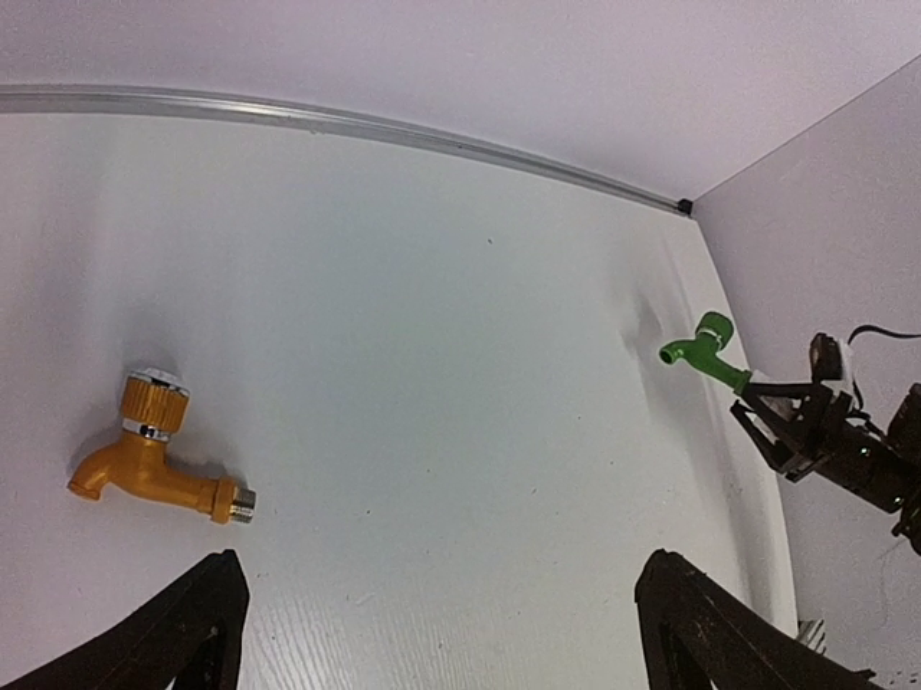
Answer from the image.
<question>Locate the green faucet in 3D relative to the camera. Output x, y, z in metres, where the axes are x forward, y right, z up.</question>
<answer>[0.455, 0.263, -0.014]</answer>
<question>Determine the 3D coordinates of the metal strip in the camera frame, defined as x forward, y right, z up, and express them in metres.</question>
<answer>[0.433, -0.084, 0.204]</answer>
